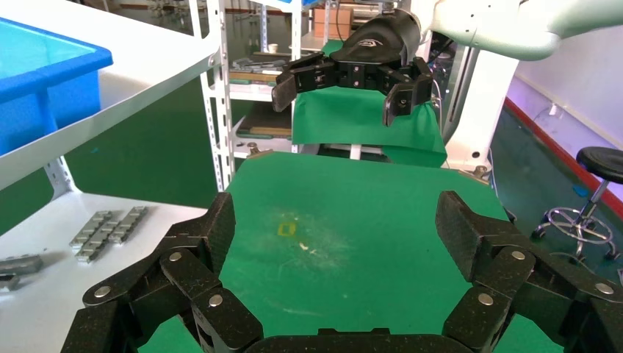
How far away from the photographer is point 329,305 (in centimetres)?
45.6

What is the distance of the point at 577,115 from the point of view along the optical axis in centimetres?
265.3

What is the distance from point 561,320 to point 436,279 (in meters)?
0.441

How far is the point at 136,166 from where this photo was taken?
2.223m

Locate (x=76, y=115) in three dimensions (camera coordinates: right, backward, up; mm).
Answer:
(-235, -315, 65)

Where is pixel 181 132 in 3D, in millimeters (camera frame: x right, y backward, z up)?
(-1091, -2667, 400)

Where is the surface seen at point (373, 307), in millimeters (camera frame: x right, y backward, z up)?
(88, -457, -183)

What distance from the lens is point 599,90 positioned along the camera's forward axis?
249.5 centimetres

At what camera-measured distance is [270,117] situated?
193.2 centimetres

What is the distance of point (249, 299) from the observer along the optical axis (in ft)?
1.495

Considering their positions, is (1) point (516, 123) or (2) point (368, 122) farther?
(1) point (516, 123)

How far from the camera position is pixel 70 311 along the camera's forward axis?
535mm

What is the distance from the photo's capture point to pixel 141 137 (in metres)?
2.567

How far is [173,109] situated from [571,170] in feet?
11.593

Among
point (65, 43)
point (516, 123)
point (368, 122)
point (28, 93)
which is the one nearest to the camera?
point (28, 93)

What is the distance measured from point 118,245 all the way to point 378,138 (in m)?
1.006

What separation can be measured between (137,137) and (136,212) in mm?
2140

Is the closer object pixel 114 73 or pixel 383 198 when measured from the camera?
pixel 114 73

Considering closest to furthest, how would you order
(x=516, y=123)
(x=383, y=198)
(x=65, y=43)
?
(x=65, y=43), (x=383, y=198), (x=516, y=123)

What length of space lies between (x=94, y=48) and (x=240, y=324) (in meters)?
0.372

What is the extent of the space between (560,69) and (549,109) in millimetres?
372

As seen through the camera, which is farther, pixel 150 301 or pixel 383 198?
pixel 383 198

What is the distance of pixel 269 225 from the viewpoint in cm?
58.6
